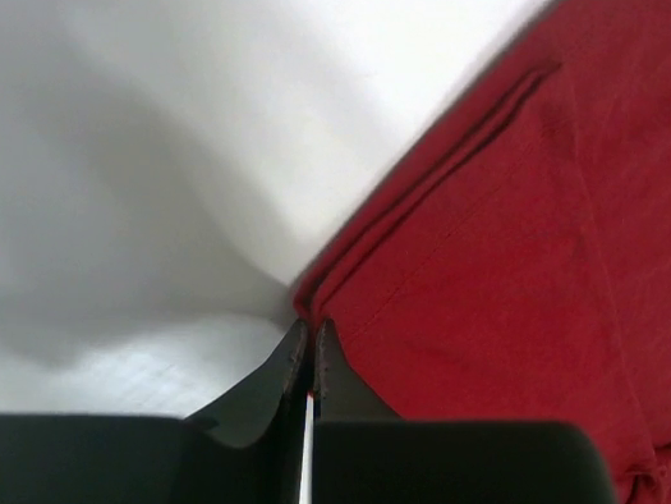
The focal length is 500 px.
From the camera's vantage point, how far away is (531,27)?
0.155 metres

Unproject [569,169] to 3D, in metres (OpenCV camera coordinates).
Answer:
(0.088, -0.031, 0.189)

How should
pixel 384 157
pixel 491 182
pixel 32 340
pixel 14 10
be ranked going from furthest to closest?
pixel 491 182 → pixel 384 157 → pixel 32 340 → pixel 14 10

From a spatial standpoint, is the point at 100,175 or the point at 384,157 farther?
the point at 384,157

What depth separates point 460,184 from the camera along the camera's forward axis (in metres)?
0.166

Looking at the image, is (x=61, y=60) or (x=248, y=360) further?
(x=248, y=360)

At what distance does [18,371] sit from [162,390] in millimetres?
36

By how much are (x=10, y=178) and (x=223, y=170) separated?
4.4cm

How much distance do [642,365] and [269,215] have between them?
0.294 m

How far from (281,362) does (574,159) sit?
5.61 inches

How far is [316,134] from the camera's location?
0.432ft

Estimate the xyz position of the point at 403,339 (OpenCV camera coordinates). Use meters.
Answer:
(0.025, 0.032, 0.183)

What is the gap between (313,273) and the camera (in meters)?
0.149

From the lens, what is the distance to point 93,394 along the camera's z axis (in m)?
0.128

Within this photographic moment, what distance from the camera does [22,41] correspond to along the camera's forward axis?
0.092 metres

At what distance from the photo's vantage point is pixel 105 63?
10.0 centimetres

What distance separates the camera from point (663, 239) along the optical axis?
0.256m

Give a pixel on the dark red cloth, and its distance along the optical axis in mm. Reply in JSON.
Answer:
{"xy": [538, 255], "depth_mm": 202}
